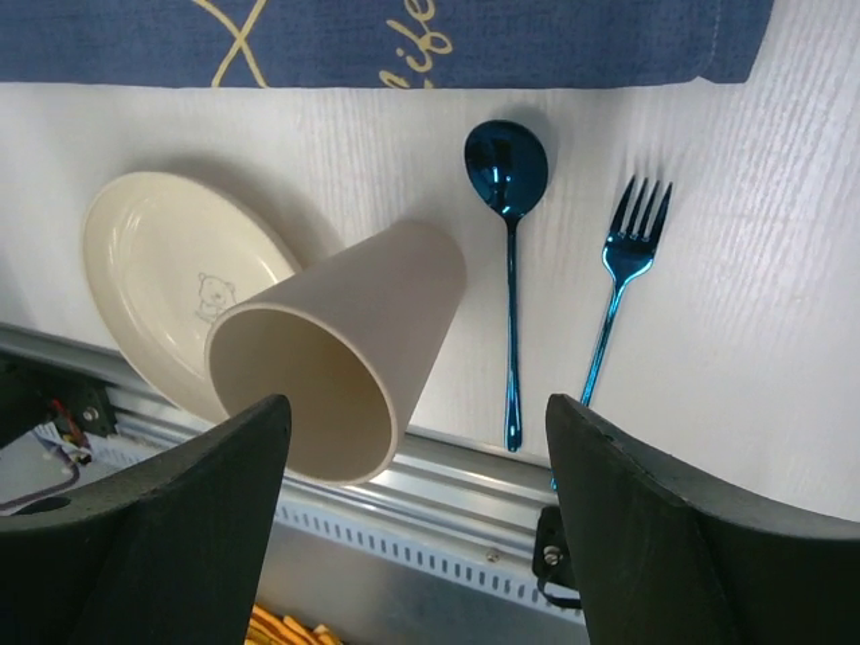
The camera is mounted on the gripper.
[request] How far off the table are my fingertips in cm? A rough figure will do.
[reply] Roughly 15 cm.
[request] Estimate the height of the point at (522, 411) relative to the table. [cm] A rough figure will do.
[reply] Roughly 0 cm.
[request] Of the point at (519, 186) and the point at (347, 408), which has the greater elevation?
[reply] The point at (347, 408).
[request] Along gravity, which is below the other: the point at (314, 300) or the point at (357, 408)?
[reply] The point at (357, 408).
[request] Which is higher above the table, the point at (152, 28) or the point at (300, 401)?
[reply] The point at (300, 401).
